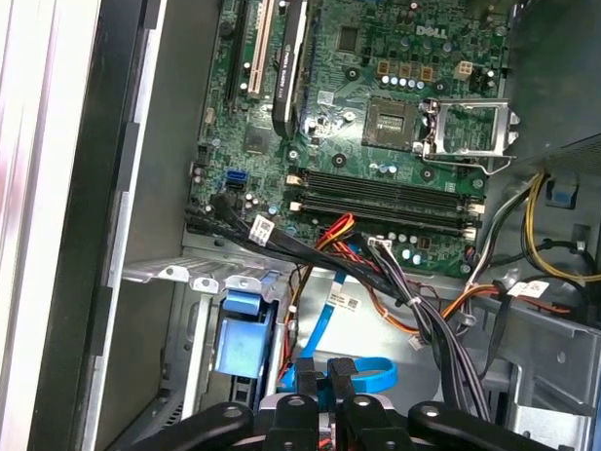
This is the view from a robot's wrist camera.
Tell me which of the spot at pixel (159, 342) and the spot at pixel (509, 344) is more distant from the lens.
spot at pixel (159, 342)

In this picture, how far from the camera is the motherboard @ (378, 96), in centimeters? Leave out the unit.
32.6

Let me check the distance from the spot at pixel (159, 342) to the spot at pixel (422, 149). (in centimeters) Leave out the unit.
26.8

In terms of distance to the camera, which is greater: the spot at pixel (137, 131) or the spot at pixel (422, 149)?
spot at pixel (422, 149)

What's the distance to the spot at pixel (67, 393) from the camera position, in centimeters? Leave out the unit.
16.8

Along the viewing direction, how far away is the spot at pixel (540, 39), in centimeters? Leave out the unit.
29.0

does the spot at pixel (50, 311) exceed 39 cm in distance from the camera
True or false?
False.

